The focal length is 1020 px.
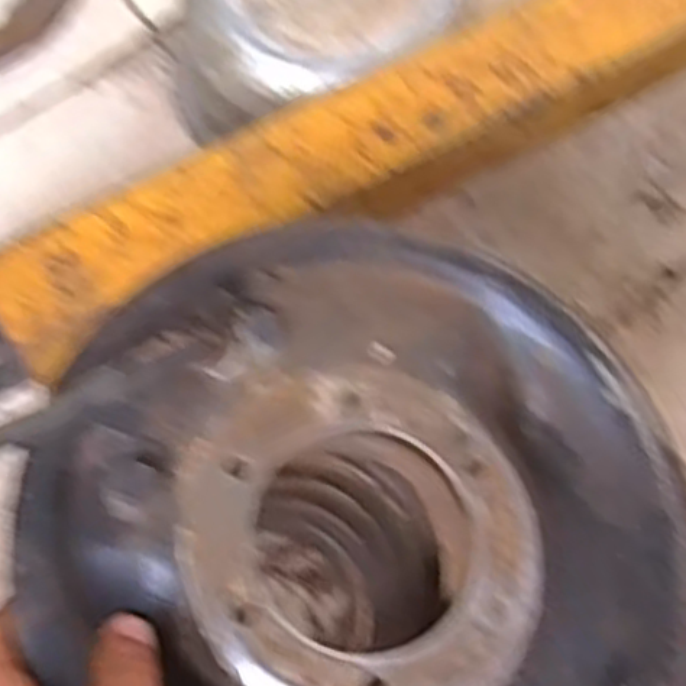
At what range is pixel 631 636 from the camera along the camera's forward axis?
41.9 centimetres

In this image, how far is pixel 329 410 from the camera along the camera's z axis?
42.9 centimetres

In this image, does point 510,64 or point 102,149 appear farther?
point 102,149

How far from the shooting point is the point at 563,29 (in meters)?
0.653

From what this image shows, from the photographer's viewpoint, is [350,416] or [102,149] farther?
[102,149]

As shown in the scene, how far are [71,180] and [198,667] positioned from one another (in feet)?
1.612

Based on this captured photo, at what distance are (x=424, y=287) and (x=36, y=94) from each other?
1.565ft

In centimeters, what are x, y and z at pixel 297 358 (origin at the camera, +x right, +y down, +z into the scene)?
(-2.0, 0.6, 43.3)

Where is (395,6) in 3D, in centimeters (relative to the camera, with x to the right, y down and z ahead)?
(3.4, -22.7, 70.0)

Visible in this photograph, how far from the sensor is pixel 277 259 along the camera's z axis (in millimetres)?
444

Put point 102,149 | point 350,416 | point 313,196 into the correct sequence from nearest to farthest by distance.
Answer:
point 350,416 < point 313,196 < point 102,149

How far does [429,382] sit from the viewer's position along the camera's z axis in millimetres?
441

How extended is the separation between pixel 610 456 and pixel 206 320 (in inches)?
7.07

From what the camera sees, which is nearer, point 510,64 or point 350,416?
point 350,416

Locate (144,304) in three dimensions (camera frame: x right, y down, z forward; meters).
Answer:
(-0.083, -0.016, 0.419)

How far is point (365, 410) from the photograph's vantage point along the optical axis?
1.418ft

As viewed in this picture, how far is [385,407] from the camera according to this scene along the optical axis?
43.4 centimetres

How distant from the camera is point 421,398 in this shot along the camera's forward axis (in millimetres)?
437

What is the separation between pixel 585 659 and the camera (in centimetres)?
41.6

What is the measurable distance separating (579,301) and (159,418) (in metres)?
0.451

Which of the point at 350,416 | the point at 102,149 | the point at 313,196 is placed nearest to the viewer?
the point at 350,416

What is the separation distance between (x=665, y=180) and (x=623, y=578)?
460 mm

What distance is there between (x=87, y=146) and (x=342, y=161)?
26.1 centimetres
